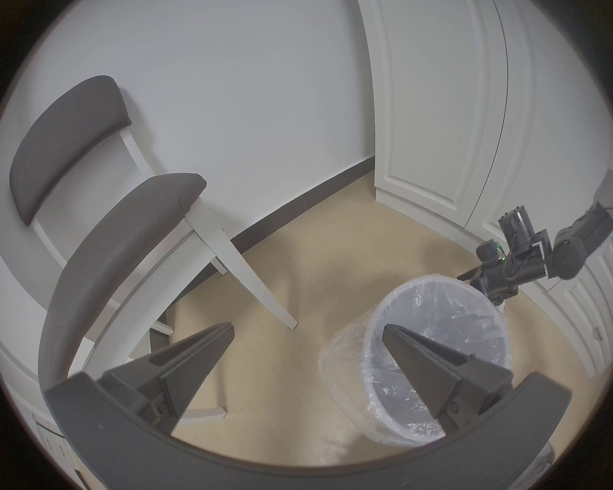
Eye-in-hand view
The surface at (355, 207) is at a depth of 74.2 centimetres.
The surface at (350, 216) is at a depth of 70.7 centimetres.
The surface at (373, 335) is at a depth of 19.2 centimetres.
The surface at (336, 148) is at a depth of 70.7 centimetres.
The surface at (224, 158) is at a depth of 46.0 centimetres.
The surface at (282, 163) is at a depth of 59.5 centimetres.
